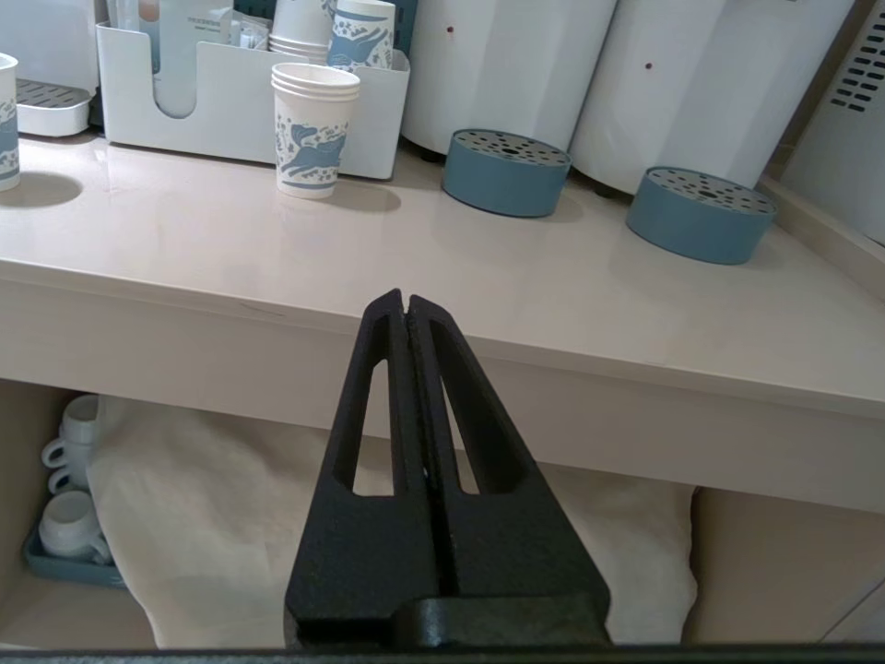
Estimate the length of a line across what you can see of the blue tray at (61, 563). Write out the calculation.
Actual size ≈ 11.1 cm
Edges: (24, 545), (108, 586)
Size in pixels = √((108 − 24)² + (586 − 545)²) = 93 px
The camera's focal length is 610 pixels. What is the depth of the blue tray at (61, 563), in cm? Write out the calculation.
Distance from the camera = focal length × actual size ÷ size in pixels = 610 × 11.1 ÷ 93 = 72.8 cm
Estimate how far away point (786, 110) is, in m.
0.588
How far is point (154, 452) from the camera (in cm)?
68.4
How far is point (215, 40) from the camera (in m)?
0.525
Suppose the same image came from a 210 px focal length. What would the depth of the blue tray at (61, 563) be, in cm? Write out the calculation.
Distance from the camera = focal length × actual size ÷ size in pixels = 210 × 11.1 ÷ 93 = 25.1 cm
